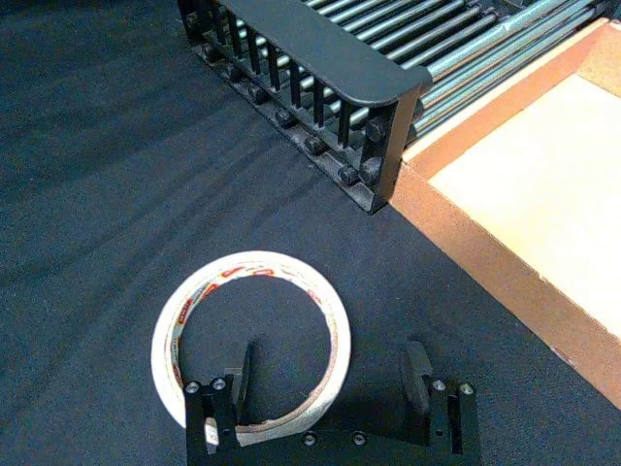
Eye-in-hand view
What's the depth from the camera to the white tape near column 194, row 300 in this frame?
19 cm
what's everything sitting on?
a dark cloth
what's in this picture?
a roll of white tape lies on dark cloth by a gripper, with a shallow brown tray and a black rack of metal rods behind it.
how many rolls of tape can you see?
just one
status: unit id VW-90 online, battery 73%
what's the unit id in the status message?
VW-90
